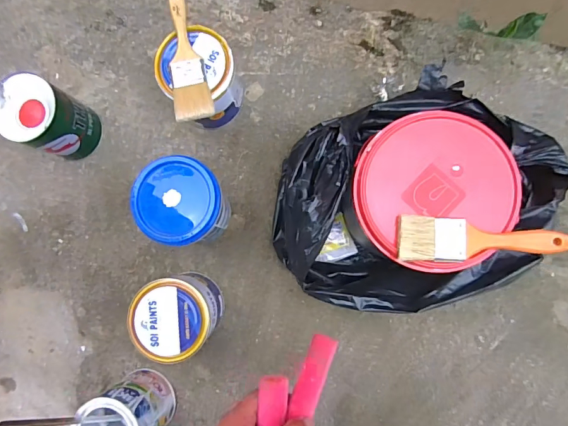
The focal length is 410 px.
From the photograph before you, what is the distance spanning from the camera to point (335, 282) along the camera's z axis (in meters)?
0.586

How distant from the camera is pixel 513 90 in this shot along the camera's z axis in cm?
70.2

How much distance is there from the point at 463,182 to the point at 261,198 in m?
0.308

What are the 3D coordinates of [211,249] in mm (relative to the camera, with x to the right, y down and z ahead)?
(-120, 60, 674)

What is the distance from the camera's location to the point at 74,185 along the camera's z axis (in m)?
0.685

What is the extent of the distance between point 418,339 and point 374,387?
0.101m

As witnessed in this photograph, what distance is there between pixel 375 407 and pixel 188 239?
396 millimetres

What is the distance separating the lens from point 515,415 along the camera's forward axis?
64.4 centimetres

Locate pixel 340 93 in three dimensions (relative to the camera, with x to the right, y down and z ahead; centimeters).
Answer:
(9.2, -19.8, 68.7)

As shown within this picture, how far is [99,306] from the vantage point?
0.673 meters

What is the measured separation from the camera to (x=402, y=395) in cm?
65.0

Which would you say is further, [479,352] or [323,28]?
[323,28]

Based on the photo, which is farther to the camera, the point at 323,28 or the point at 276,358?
the point at 323,28

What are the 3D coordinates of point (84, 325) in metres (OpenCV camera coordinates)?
(-0.336, 0.189, 0.671)

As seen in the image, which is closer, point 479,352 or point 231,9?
point 479,352

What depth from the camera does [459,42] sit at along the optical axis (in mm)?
730

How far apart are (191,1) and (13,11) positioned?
32.1 centimetres

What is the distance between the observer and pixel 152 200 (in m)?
0.525

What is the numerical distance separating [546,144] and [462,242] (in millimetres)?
240

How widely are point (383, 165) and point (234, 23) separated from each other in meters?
0.407

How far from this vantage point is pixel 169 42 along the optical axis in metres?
0.558
